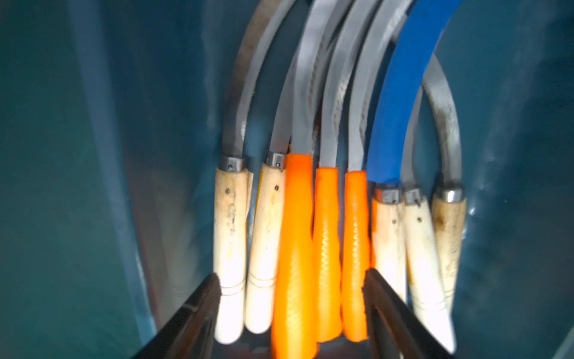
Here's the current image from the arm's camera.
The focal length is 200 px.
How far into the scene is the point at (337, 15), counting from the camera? The point at (337, 15) sits 11.3 cm from the camera.
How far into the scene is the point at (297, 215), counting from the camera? The point at (297, 215) sits 13.4 cm from the camera.
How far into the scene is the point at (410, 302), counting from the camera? The point at (410, 302) sits 15.8 cm from the camera.
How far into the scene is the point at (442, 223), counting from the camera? The point at (442, 223) sits 14.8 cm from the camera.
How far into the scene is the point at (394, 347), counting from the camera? The point at (394, 347) sits 7.8 cm from the camera.
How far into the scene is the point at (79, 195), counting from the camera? The point at (79, 195) sits 13.8 cm from the camera.
